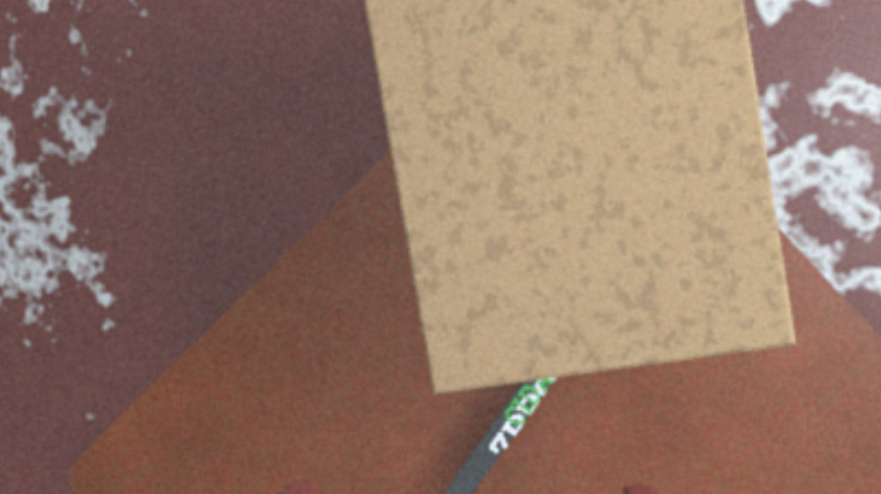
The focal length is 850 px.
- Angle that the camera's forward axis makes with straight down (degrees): 14°
